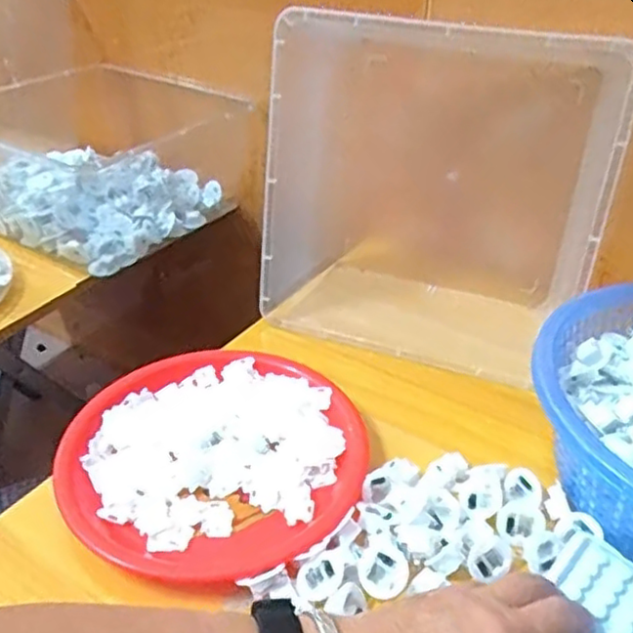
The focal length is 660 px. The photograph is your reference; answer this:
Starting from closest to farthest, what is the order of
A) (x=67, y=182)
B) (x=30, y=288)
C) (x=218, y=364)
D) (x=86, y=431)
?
(x=86, y=431) → (x=218, y=364) → (x=30, y=288) → (x=67, y=182)

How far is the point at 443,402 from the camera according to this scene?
1.961 ft

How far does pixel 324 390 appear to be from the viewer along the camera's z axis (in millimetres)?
569

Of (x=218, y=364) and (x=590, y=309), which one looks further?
(x=218, y=364)

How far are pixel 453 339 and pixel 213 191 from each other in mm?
420

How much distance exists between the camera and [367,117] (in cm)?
72.5

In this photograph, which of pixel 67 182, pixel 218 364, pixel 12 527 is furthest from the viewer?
pixel 67 182

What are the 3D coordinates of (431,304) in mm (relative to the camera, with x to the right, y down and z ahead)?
(125, -13, 720)

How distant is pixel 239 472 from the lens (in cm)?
51.1

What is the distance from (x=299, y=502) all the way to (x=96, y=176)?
515 mm

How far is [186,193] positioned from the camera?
0.905m

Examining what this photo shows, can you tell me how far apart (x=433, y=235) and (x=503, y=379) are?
8.19 inches

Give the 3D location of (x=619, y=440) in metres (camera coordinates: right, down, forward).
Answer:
(0.209, 0.085, 0.457)

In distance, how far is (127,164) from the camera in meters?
0.879

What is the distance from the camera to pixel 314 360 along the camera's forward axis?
0.637 m

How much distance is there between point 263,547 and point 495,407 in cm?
25.1

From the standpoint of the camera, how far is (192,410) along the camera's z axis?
0.561m

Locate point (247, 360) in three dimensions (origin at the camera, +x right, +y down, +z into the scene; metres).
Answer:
(-0.062, 0.040, 0.601)

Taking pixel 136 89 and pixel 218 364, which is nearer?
pixel 218 364

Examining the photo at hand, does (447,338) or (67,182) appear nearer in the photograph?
(447,338)

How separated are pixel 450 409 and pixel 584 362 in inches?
4.99

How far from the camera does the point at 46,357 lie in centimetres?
145.1

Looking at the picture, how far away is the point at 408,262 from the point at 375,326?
0.121 metres
